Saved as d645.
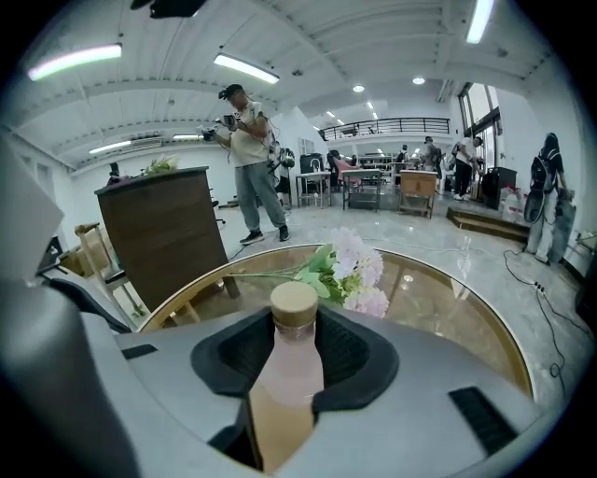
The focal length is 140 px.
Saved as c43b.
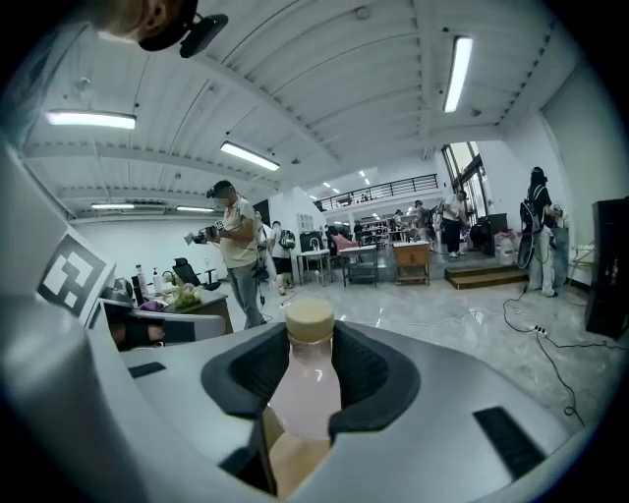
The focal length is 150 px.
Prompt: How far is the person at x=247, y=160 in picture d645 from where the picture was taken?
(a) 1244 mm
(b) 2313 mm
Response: a

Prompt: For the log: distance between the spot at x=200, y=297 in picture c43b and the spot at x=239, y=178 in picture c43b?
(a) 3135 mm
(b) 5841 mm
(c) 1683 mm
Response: a

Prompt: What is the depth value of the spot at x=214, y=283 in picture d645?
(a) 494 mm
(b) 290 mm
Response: b

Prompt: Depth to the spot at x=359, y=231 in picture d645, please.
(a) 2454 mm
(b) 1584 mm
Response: b

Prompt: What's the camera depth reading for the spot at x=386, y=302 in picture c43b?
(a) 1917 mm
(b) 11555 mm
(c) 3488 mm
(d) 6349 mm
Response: a

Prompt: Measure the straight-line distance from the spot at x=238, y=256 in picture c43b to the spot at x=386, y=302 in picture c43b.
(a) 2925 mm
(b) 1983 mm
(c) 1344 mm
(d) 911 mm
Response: b

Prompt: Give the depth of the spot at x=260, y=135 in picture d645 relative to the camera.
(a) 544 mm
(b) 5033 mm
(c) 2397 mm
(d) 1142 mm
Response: d

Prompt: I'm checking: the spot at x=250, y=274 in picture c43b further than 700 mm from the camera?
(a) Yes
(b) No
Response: a

